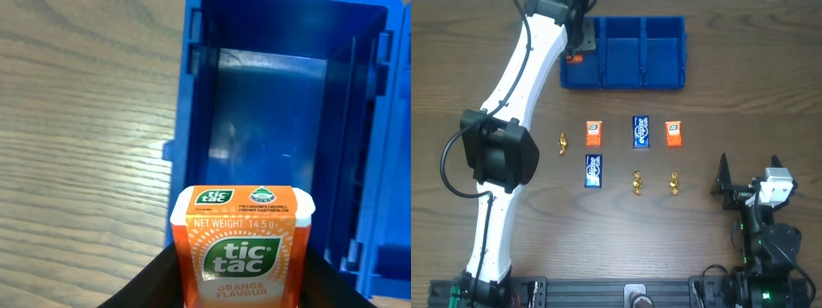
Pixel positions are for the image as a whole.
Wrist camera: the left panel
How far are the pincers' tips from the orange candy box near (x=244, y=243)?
0.024 m
